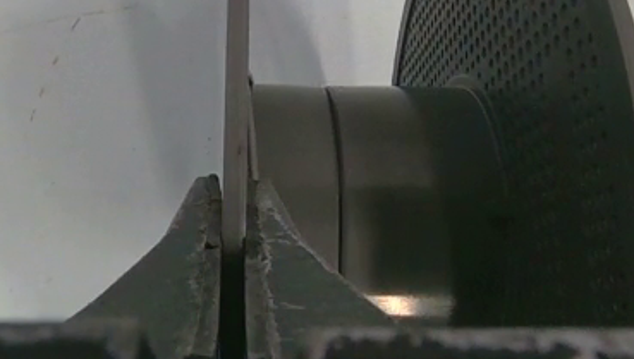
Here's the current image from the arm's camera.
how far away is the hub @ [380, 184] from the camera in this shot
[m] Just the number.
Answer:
0.17
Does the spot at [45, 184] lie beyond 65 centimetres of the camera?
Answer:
no
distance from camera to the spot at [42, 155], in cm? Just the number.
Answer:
32
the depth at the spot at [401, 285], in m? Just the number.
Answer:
0.17
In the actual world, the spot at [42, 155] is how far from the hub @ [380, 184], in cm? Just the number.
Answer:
21
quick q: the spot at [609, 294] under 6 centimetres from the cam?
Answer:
no
